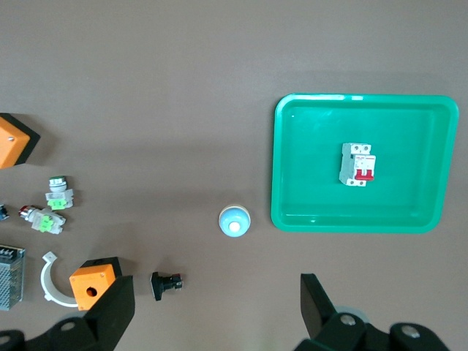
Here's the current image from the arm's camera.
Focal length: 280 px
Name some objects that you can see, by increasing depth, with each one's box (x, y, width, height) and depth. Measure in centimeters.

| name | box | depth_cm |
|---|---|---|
| white circuit breaker | [339, 143, 37, 43] | 49.1 |
| orange and black box | [0, 113, 40, 56] | 49.7 |
| green plastic tray | [271, 94, 187, 139] | 54.4 |
| orange and black box | [69, 257, 53, 54] | 54.6 |
| blue and white round button | [219, 205, 32, 33] | 54.8 |
| white curved plastic part | [40, 252, 38, 56] | 60.3 |

